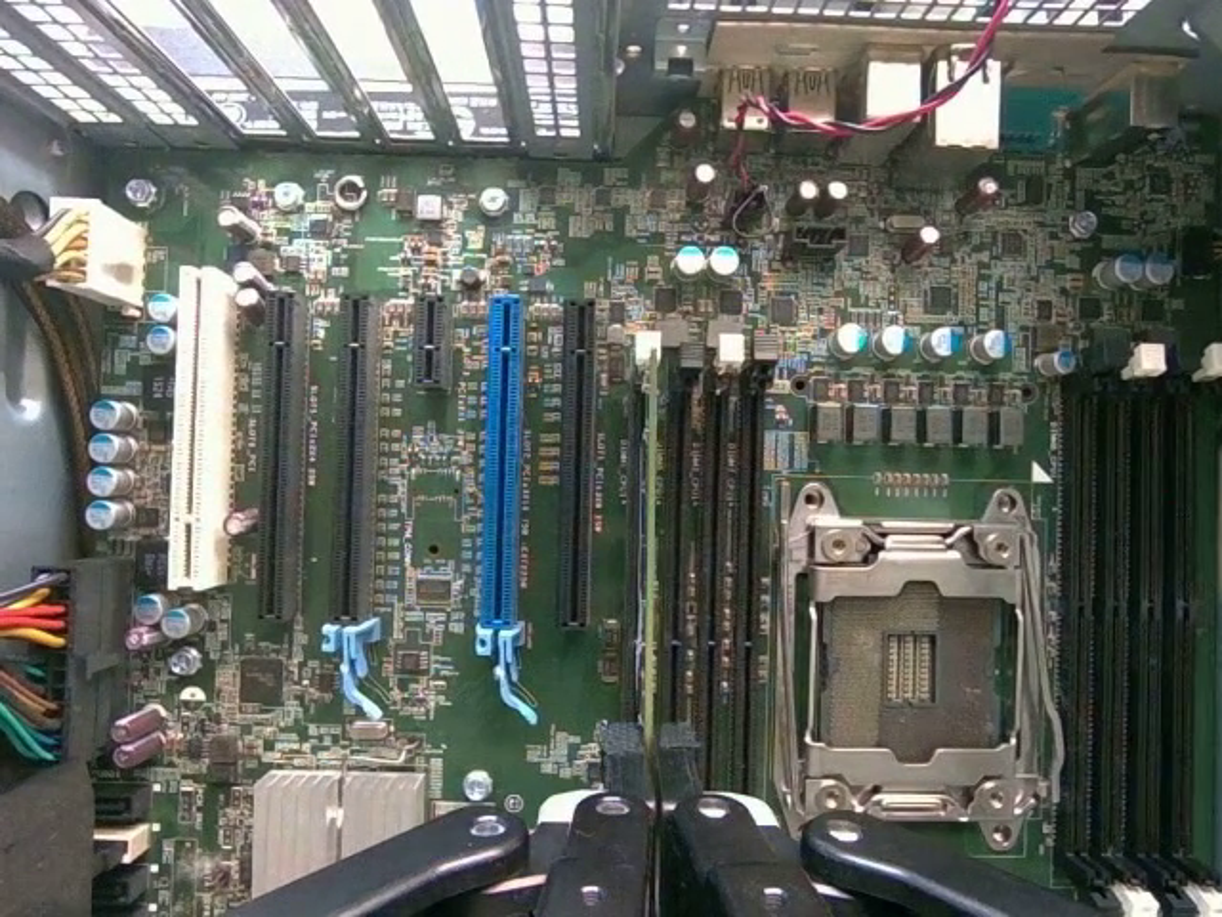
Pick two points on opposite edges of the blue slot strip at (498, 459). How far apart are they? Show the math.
Real span ≈ 11.1 cm
Edge pixels: (493, 295), (506, 706)
Apparent span = √((506 - 493)² + (706 - 295)²) = 411 px
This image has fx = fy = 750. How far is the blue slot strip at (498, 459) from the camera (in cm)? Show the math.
Depth = focal length · real span / apparent span = 750 · 11.1 / 411 = 20.3 cm
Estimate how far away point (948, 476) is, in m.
0.21
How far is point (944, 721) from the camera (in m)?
0.21
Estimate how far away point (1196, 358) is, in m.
0.20
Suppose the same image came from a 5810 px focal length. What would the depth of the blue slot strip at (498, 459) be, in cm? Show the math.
Depth = focal length · real span / apparent span = 5810 · 11.1 / 411 = 156.9 cm
